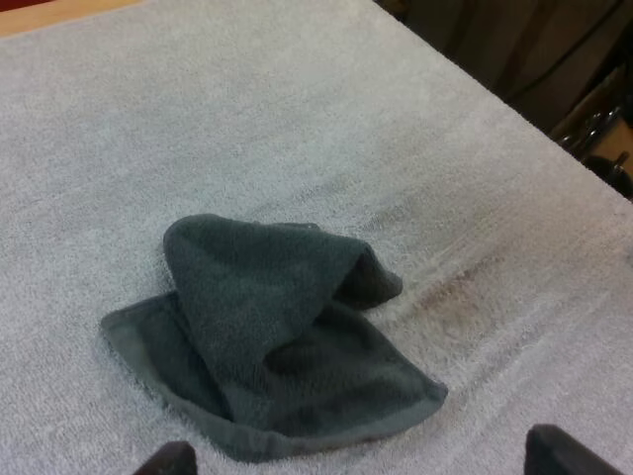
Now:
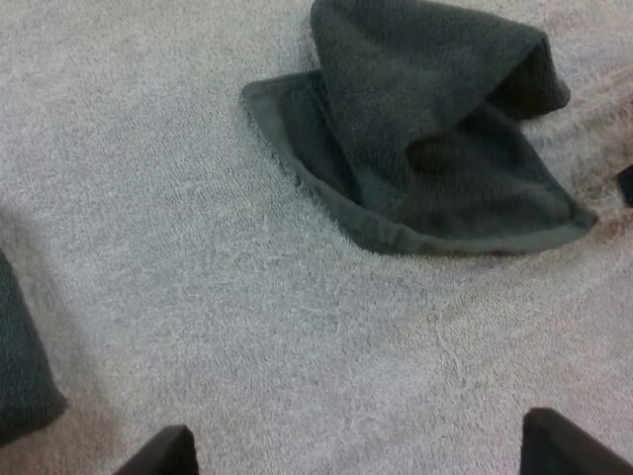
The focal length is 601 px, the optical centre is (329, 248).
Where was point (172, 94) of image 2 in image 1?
[29, 336]
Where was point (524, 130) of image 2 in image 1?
[371, 316]
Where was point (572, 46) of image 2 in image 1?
[399, 236]
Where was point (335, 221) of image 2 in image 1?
[207, 437]
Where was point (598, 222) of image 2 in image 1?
[450, 392]
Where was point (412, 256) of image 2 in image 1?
[288, 459]
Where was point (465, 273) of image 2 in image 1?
[340, 466]
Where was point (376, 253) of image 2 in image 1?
[251, 464]
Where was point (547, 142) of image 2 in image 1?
[393, 325]
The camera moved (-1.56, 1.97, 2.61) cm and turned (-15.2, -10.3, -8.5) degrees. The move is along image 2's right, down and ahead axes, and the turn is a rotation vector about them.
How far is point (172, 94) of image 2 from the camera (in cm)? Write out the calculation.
Match in image 1: (29, 336)
Lens distortion: small
Without the rotation = (29, 336) rotated by (15.2, 10.3, 8.5) degrees = (156, 140)
Disparity in y = 140 − 94 = 46 px
Pixels from centre = 140 − 248 = -108 px
Depth = (focal length × move down − pixels from centre × move ahead) / disparity = (601 × 1.97 − (-108) × 2.61) / 46 = (1183.97 − (-281.88)) / 46 = 1465.85 / 46 = 31.9 cm
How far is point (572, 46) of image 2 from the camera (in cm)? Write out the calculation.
Match in image 1: (399, 236)
Lens distortion: small
Without the rotation = (399, 236) rotated by (15.2, 10.3, 8.5) degrees = (531, 88)
Disparity in y = 88 − 46 = 42 px
Pixels from centre = 88 − 248 = -160 px
Depth = (focal length × move down − pixels from centre × move ahead) / disparity = (601 × 1.97 − (-160) × 2.61) / 42 = (1183.97 − (-417.6)) / 42 = 1601.57 / 42 = 38.1 cm
